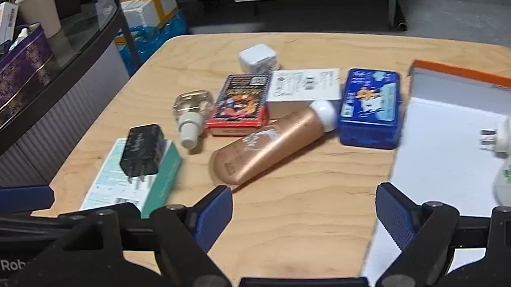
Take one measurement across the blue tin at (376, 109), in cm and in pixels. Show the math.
Actual span ≈ 5.6 cm
Opposite edges: (340, 106), (399, 111)
Apparent span = sqrt((399 - 340)^2 + (111 - 106)^2) = 59 px
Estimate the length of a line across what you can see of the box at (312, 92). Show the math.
Actual span ≈ 7.7 cm
Opposite edges: (267, 94), (340, 92)
Apparent span = sqrt((340 - 267)^2 + (94 - 92)^2) = 73 px
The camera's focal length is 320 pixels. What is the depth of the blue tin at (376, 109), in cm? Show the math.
Depth = focal length * actual span / apparent span = 320 * 5.6 / 59 = 30.4 cm
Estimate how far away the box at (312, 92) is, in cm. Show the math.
Depth = focal length * actual span / apparent span = 320 * 7.7 / 73 = 33.8 cm
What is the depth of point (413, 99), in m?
0.350
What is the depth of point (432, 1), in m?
1.480
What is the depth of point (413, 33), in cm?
124.2
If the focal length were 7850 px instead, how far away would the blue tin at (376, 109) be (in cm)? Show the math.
Depth = focal length * actual span / apparent span = 7850 * 5.6 / 59 = 745.1 cm
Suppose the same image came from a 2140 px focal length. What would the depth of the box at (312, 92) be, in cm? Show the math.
Depth = focal length * actual span / apparent span = 2140 * 7.7 / 73 = 225.7 cm
